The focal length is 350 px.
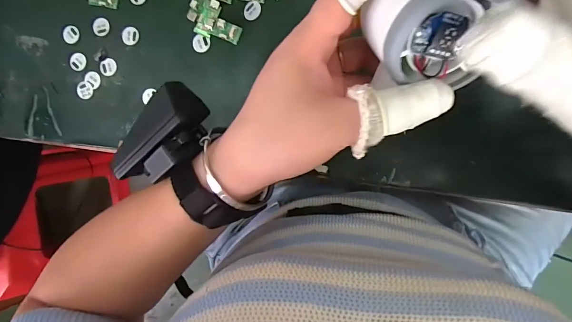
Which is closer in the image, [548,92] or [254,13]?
[548,92]

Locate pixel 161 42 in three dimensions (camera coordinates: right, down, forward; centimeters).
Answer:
(-12.0, -11.4, 33.0)

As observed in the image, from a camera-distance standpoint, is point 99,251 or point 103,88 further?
point 103,88

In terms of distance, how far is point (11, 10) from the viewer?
370 millimetres

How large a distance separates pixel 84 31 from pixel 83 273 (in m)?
0.240

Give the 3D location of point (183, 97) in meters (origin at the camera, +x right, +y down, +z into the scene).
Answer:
(-0.064, -0.039, 0.215)

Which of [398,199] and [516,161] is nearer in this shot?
[516,161]

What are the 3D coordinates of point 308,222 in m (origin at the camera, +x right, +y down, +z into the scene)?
(0.021, 0.058, 0.329)

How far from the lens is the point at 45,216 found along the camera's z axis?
3.538 ft

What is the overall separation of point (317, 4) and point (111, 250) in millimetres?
211

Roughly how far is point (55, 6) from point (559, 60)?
16.55 inches

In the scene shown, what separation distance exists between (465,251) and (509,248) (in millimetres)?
190

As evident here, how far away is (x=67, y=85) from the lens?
0.348 m

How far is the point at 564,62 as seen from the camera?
127 millimetres

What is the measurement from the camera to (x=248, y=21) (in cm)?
31.0

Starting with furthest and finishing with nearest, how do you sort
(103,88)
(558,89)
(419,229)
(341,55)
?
(103,88) > (419,229) > (341,55) > (558,89)

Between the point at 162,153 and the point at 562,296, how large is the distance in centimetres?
93.3

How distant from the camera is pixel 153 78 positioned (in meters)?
0.330

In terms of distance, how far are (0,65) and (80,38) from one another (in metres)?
0.104

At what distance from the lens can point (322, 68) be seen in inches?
7.25

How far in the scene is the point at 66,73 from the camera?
0.347m

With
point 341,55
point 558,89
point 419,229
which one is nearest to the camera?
point 558,89

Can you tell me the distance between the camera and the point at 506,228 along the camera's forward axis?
42.9cm
